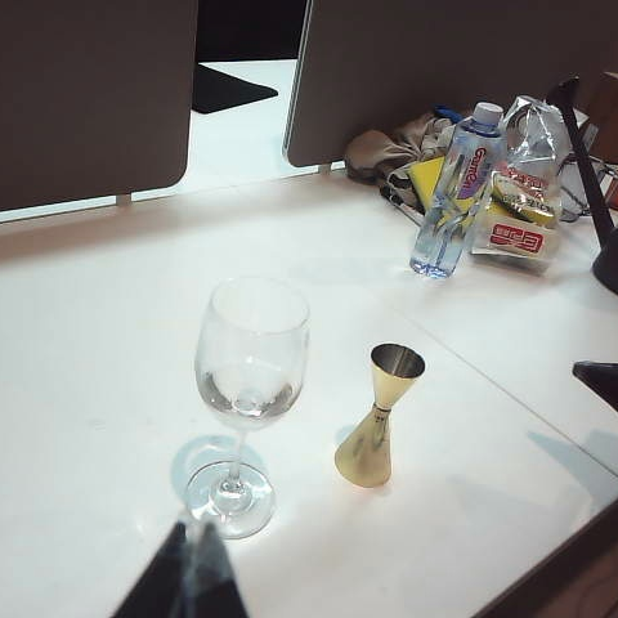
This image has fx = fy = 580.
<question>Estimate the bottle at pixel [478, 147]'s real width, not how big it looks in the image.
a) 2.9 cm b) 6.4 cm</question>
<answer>b) 6.4 cm</answer>
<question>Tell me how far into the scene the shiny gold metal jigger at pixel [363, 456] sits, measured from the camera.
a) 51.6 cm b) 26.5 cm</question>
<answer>a) 51.6 cm</answer>
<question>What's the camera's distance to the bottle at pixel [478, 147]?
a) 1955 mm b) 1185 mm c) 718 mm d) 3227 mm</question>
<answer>c) 718 mm</answer>
